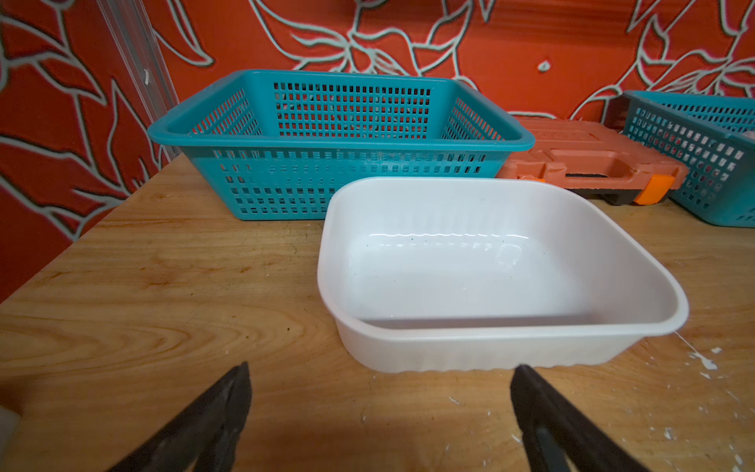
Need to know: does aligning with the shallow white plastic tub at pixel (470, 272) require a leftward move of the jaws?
no
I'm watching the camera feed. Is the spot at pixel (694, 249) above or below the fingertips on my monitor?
above
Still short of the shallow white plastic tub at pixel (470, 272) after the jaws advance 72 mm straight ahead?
yes
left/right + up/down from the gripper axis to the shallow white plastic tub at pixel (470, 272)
right by 86 mm, down by 65 mm
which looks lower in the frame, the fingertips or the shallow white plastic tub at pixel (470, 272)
the fingertips
